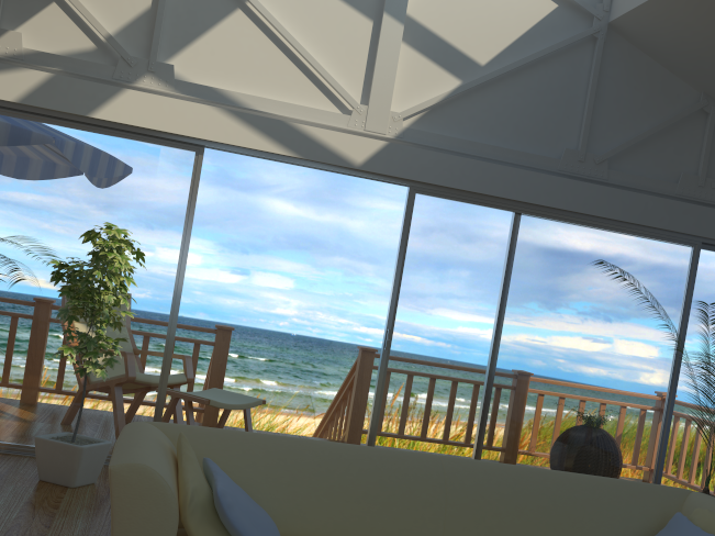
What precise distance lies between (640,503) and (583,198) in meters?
2.84

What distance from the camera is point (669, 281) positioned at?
6479 millimetres

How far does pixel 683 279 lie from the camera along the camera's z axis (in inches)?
256

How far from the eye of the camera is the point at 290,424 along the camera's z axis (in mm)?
12619

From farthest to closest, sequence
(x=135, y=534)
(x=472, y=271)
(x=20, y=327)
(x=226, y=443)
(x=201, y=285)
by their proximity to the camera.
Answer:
(x=201, y=285) > (x=472, y=271) > (x=20, y=327) > (x=226, y=443) > (x=135, y=534)

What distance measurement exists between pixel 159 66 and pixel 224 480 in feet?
11.1

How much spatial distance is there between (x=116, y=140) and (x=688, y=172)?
12.2ft

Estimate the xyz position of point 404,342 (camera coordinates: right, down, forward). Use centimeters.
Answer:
(30, 47, 615)

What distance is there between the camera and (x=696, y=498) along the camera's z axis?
153 inches

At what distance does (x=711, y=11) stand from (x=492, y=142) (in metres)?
1.51

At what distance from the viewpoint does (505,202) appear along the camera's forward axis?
6.24 meters

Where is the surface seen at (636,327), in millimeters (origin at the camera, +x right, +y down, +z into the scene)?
(1870, 400, 6437)

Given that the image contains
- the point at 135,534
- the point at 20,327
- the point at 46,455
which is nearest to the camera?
the point at 135,534

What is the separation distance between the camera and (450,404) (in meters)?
6.20

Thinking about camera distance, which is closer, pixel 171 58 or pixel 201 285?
pixel 171 58

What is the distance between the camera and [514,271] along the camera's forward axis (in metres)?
6.28

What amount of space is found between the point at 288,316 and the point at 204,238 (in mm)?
1447

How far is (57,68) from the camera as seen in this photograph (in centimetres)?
575

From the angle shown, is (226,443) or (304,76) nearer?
(226,443)

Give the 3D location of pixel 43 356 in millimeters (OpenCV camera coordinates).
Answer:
(-1846, 524, 5804)

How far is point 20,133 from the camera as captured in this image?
19.0 feet

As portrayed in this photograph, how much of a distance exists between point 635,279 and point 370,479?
343 cm
